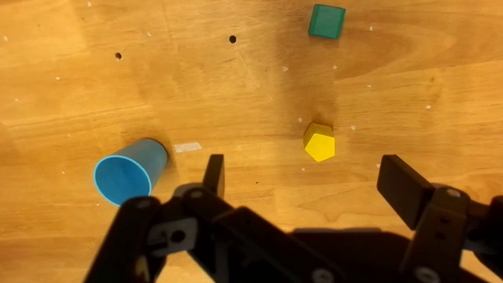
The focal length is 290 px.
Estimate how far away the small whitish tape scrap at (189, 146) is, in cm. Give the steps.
Physical size ≈ 4.0 cm
Endpoints: (174, 149), (200, 145)
Apparent size = √((200 − 174)² + (149 − 145)²) = 26 px
Distance from the camera = focal length × physical size / apparent size = 290 × 4.0 / 26 = 44.6 cm
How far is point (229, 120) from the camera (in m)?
0.408
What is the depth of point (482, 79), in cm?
34.9
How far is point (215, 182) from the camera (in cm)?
12.5
